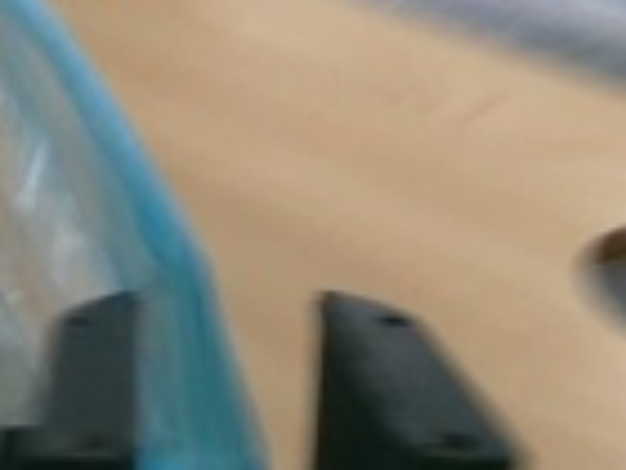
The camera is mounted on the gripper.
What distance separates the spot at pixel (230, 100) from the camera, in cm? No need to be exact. Roughly 33cm from the viewpoint.
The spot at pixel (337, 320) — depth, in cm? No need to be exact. 10cm or so.
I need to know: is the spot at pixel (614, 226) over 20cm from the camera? Yes
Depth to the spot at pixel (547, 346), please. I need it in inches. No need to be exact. It's 11in away.
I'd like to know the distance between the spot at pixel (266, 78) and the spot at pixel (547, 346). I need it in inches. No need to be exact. I'd say 5in.
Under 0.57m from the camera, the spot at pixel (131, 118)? Yes
